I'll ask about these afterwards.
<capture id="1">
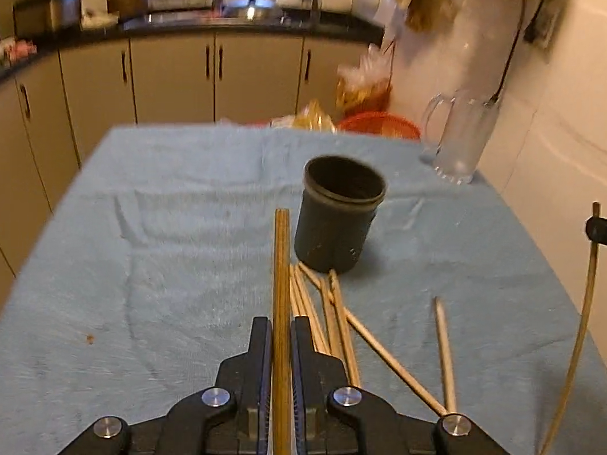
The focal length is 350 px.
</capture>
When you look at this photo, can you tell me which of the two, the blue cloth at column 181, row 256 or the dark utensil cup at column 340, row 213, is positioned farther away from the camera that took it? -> blue cloth
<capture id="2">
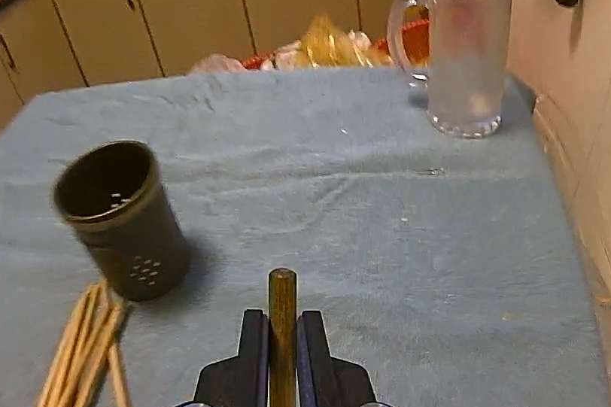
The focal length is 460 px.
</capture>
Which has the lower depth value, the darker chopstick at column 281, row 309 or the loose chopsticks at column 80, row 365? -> darker chopstick
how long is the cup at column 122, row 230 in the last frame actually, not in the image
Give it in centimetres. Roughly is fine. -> 12
